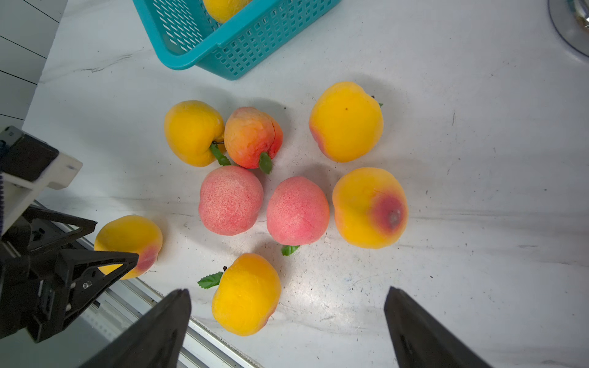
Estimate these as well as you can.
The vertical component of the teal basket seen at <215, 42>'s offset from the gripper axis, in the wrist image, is eleven centimetres up.
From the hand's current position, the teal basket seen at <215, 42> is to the left.
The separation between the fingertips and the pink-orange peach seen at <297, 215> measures eleven centimetres.
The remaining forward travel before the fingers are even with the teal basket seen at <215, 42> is seventeen centimetres.
